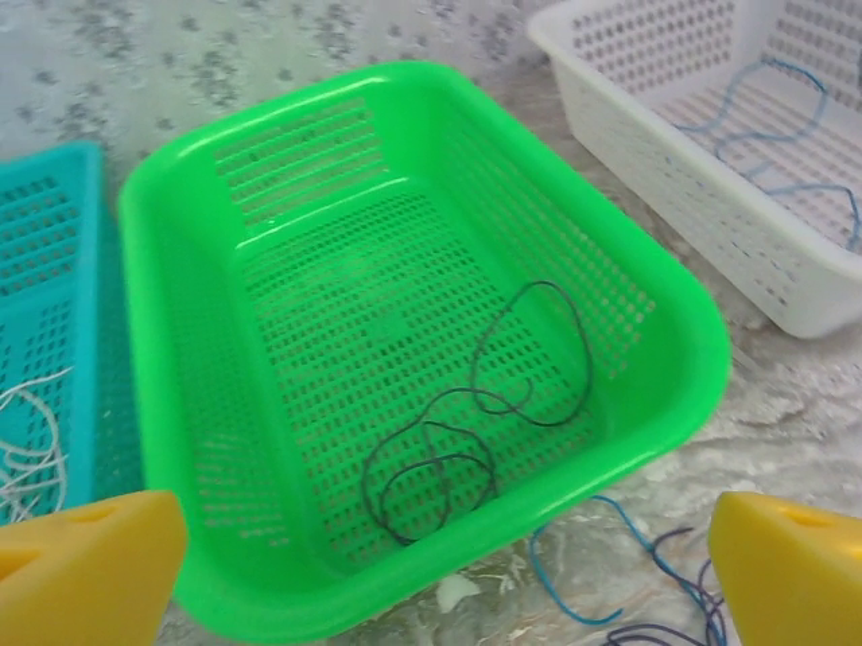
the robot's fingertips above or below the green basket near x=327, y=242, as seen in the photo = below
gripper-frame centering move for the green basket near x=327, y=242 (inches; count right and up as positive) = [-3.9, -2.3]
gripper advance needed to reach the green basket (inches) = 14.3
